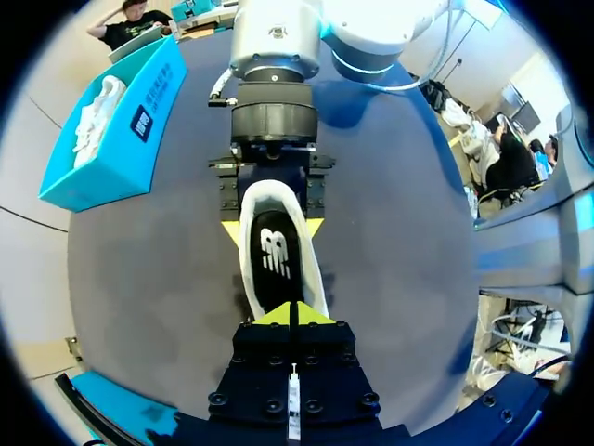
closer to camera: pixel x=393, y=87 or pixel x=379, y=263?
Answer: Pixel x=379, y=263.
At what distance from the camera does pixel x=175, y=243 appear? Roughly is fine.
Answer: About 260 millimetres.
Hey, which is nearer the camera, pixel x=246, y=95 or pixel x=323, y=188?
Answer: Pixel x=246, y=95.
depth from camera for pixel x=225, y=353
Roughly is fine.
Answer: About 232 millimetres.
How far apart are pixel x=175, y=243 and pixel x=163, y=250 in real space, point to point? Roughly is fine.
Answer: About 26 millimetres.
